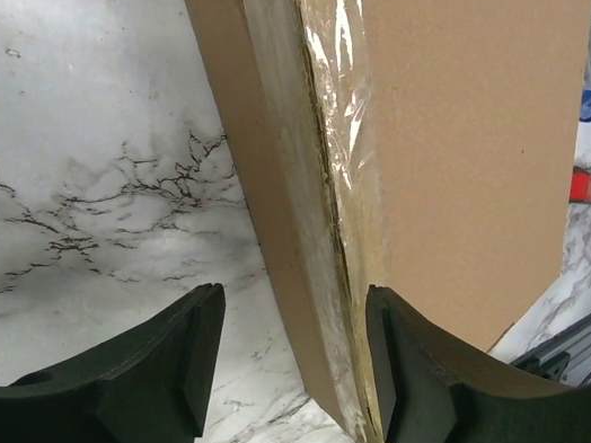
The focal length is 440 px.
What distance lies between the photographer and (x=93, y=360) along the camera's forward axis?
0.084 meters

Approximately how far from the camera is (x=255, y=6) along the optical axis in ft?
0.402

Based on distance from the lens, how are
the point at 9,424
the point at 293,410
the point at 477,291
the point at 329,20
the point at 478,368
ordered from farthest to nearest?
1. the point at 293,410
2. the point at 477,291
3. the point at 329,20
4. the point at 478,368
5. the point at 9,424

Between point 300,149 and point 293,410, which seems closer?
point 300,149

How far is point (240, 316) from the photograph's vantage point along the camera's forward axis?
20.8 cm

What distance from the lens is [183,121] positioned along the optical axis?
16.5 cm

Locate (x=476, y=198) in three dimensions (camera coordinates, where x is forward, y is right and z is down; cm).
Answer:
(19.2, 8.0, -1.0)

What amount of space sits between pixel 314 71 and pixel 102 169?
8.1 cm

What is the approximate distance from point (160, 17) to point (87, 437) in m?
0.134

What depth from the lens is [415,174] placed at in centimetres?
16.0

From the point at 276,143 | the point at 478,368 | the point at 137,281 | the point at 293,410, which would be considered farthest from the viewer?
the point at 293,410

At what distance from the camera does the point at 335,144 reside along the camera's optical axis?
0.128m

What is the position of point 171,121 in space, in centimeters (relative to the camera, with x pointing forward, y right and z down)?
(16.2, -4.4, -3.6)

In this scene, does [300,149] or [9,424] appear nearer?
[9,424]

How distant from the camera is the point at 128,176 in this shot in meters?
0.158

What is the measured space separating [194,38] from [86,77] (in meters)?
0.040

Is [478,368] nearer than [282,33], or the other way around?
[478,368]

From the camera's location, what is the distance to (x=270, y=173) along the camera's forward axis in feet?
0.521

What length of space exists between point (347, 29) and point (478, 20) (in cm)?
6.6

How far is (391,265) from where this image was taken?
0.167 m

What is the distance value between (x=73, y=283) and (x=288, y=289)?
85 millimetres

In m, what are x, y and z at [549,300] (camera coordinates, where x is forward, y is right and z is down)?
(0.487, 0.291, 0.090)

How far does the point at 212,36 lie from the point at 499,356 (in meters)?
0.423
